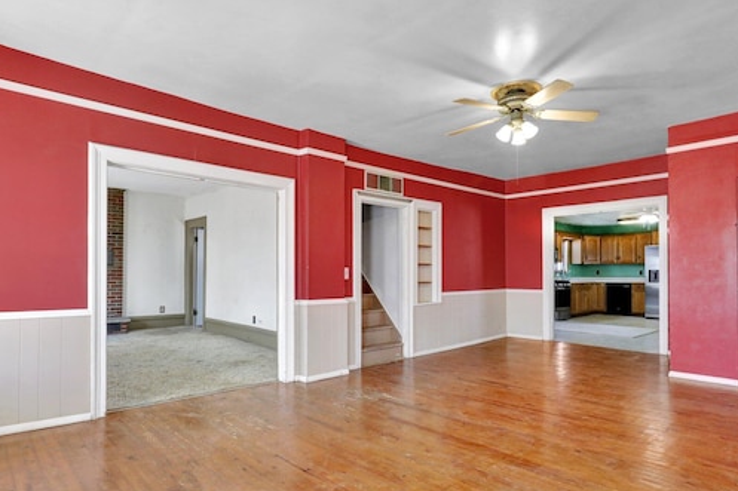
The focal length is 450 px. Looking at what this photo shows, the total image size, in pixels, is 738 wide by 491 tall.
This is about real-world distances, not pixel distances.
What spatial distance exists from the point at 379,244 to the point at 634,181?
152 inches

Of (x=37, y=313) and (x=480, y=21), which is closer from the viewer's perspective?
(x=480, y=21)

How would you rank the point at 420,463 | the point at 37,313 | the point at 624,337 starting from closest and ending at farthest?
the point at 420,463 → the point at 37,313 → the point at 624,337

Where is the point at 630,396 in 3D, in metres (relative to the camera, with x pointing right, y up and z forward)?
(2.49, -1.44, 4.01)

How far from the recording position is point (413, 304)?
629 cm

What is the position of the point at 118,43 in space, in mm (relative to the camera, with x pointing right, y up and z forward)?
(-1758, 1420, 3399)

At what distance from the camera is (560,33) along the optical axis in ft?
9.80

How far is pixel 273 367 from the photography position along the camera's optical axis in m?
5.71

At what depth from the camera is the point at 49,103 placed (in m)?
3.68

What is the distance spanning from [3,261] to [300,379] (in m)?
2.73

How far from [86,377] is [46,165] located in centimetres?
167

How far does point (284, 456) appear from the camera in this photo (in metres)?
2.90

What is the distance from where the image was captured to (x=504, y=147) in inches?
226

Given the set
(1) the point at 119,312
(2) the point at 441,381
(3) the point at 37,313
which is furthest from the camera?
(1) the point at 119,312

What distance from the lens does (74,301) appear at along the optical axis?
3.69 meters

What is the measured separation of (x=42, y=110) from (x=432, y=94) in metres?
3.09

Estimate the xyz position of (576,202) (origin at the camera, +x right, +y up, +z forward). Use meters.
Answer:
(3.31, 0.68, 6.91)

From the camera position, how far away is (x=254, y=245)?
25.1 feet

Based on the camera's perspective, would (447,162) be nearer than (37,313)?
No

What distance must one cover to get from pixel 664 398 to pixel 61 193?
5.45m

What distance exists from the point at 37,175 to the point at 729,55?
5262mm

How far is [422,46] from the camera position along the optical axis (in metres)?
3.27

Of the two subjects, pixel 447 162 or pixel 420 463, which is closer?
pixel 420 463
